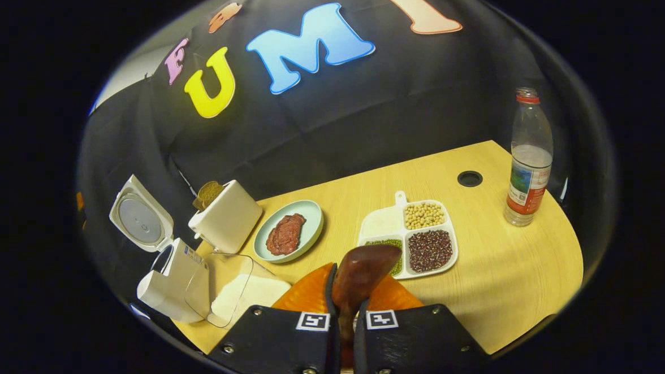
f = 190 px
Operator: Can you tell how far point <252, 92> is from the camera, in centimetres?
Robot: Approx. 49.1 cm
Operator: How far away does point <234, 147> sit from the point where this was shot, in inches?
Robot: Approx. 25.0 in
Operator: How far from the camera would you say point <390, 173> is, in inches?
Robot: Approx. 17.9 in
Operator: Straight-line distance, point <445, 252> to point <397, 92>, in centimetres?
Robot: Approx. 42.3 cm
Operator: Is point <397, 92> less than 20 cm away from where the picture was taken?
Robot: No
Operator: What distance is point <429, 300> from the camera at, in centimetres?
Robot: Approx. 16.1 cm
